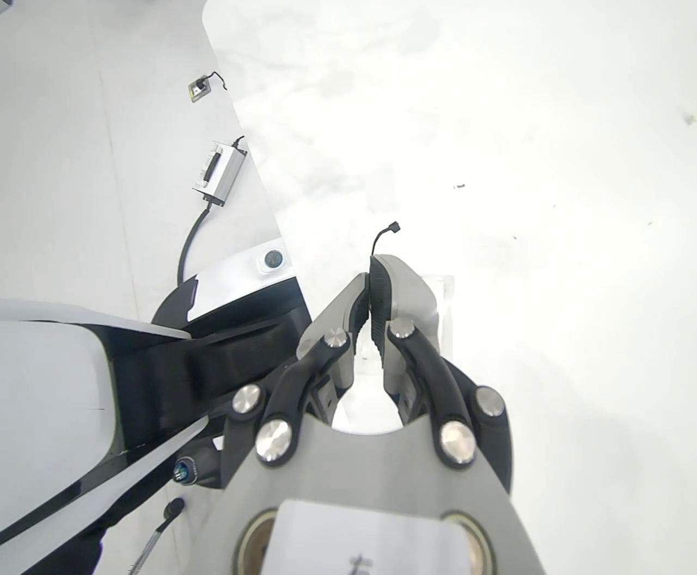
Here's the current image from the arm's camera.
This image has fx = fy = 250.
Input: Looking at this photo, what's the depth of the grey power adapter @ column 218, row 171?
(1) 1104 mm (2) 506 mm (3) 2411 mm
Output: 1
Input: Which sits in front relative to the camera, the spot at column 145, row 404 or the spot at column 655, row 134?
(1) the spot at column 655, row 134 (2) the spot at column 145, row 404
Output: 1
Input: Work out how far the spot at column 123, row 218 is from the camera's viewpoint.
(1) 2480 mm (2) 1284 mm
Output: 2
Input: How far off is the spot at column 200, row 183 from whoever took this picture?
(1) 2216 mm (2) 1103 mm (3) 549 mm
Output: 2
Input: Report the depth value at the spot at column 138, row 72.
(1) 1435 mm (2) 2851 mm
Output: 1
